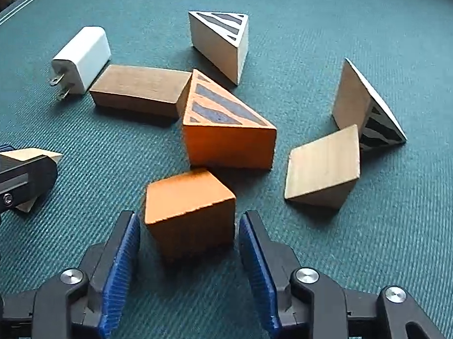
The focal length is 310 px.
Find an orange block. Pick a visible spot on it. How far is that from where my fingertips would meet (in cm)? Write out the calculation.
Where the fingertips would meet: at (195, 223), depth ≈ 12.9 cm
Orange block: at (224, 131), depth ≈ 13.2 cm
Ahead = object depth - fingertip depth = 13.2 - 12.9 = 0.3 cm
Right of the fingertips ≈ 1.2 cm
Down from the fingertips ≈ -4.0 cm
Total distance = √(ahead² + right² + down²) = √(0.3² + 1.2² + (-4.0)²) = 4.2 cm
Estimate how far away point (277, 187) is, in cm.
14.1
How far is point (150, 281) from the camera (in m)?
0.119
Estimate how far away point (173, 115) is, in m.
0.174
